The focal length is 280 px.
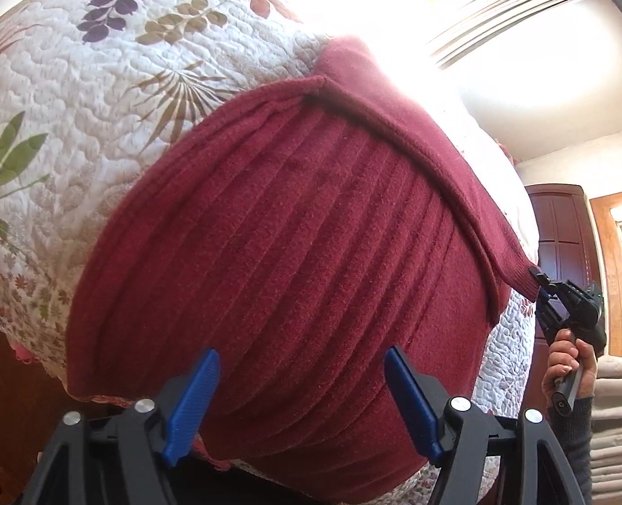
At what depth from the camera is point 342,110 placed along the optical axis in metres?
0.225

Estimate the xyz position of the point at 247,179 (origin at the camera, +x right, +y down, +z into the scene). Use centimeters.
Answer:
(-4.1, -4.8, 17.1)

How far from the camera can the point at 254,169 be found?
0.175 meters

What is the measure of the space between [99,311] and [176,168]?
101 mm

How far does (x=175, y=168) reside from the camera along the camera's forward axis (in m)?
0.150

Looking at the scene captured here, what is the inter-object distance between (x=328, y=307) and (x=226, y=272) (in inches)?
2.69

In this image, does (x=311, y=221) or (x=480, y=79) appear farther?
(x=480, y=79)

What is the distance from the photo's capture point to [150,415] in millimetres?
62

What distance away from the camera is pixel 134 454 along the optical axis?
46 millimetres

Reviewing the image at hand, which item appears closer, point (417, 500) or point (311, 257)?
point (311, 257)

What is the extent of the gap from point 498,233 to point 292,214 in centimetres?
32.4

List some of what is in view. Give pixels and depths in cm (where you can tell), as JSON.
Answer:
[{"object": "dark red sweater", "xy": [293, 263], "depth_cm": 17.0}, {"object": "quilt", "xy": [55, 105]}]

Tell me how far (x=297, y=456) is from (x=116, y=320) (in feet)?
0.648

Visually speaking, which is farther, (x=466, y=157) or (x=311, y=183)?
(x=466, y=157)

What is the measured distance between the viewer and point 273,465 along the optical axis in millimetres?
228

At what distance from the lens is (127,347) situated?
13.9 centimetres

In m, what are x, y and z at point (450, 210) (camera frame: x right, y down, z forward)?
(0.148, -0.047, 0.264)

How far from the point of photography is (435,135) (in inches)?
11.01
